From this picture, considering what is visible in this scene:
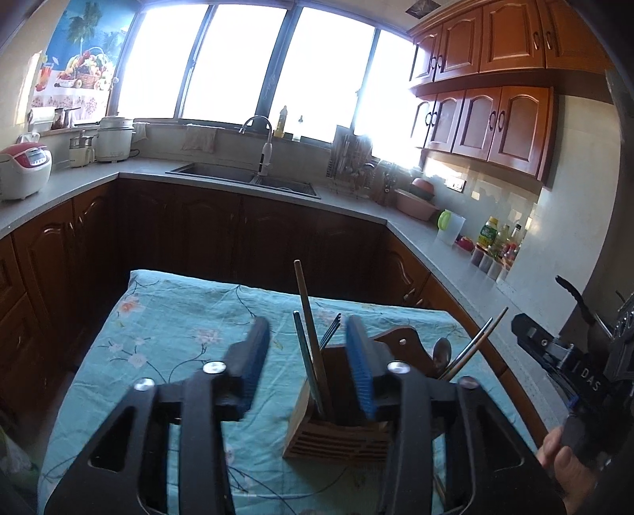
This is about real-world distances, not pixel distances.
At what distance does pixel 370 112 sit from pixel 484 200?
3.454 ft

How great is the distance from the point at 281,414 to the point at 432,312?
491mm

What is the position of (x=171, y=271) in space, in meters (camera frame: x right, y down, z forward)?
(-0.733, 0.062, 1.206)

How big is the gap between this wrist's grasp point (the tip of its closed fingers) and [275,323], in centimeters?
30.5

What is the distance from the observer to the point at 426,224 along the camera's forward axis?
1.395 meters

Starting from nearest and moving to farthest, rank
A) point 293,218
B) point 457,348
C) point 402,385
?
1. point 402,385
2. point 457,348
3. point 293,218

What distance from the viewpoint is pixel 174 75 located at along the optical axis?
1261 millimetres

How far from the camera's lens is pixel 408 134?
1499 millimetres

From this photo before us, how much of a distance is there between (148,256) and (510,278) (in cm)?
171.6

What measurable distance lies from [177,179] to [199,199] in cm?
14.8

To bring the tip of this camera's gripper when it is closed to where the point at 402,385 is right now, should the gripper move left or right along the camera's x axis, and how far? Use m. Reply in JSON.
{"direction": "right", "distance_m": 0.032}

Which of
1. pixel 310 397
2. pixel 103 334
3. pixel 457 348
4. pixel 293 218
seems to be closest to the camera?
pixel 310 397

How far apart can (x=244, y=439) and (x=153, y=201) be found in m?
1.161

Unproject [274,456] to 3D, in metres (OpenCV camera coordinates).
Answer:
(-0.035, 0.226, 0.213)

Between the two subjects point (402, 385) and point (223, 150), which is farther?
point (223, 150)

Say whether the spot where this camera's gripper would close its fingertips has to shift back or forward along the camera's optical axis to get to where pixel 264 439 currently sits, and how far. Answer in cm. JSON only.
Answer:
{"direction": "forward", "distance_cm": 10.1}

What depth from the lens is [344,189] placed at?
1.486m

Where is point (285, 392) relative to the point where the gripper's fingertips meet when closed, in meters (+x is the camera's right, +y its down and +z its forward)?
(-0.027, 0.148, 0.172)

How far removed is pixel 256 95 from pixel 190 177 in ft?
3.000

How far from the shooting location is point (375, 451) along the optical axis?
0.187m

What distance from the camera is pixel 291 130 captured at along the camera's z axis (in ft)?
4.878

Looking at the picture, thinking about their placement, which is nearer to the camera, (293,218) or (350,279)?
(293,218)

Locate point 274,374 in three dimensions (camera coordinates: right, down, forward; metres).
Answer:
(-0.045, 0.166, 0.326)

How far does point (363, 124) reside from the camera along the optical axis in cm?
159.9

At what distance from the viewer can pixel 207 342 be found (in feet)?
1.124

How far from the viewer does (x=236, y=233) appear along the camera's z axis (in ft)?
3.776

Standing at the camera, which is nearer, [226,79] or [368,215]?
[368,215]
